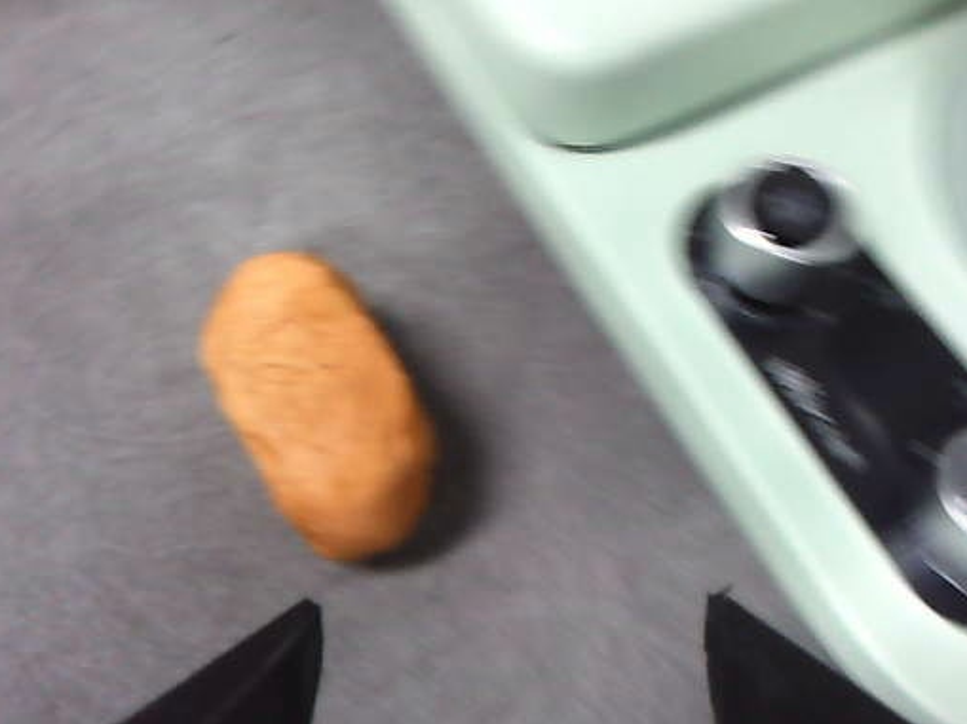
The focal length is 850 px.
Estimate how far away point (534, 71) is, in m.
0.232
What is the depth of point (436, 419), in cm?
27.5
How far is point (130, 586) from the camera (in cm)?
25.1
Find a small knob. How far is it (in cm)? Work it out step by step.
Location: (776, 225)
Opposite edges: (724, 279), (835, 184)
Size in pixels = √((835 - 724)² + (279 - 184)²) = 146 px
Actual size ≈ 3.6 cm
Distance = focal length × actual size / size in pixels = 850 × 3.6 / 146 = 21.0 cm
